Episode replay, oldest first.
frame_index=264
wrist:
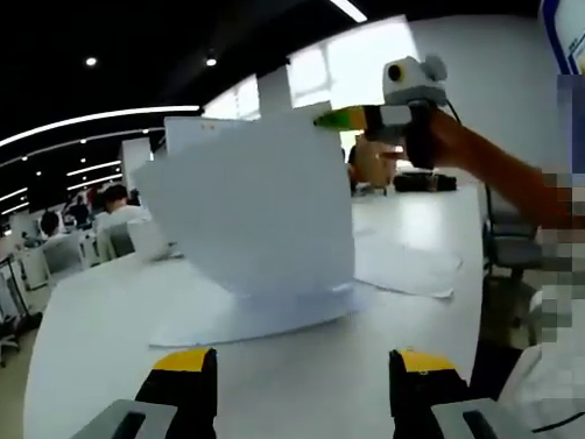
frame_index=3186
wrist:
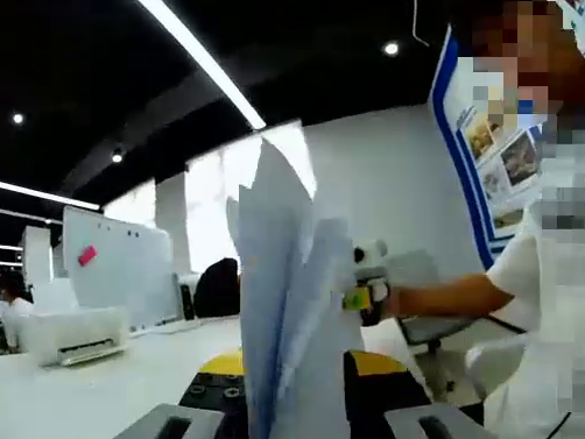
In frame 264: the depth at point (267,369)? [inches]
roughly 9.2 inches
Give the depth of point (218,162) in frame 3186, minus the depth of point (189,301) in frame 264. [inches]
107.7 inches
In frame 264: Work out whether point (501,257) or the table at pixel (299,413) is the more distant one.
point (501,257)
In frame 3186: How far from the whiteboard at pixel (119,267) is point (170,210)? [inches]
roughly 92.3 inches
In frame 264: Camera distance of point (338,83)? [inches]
roughly 102.7 inches
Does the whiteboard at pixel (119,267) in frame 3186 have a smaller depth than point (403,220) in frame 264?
no
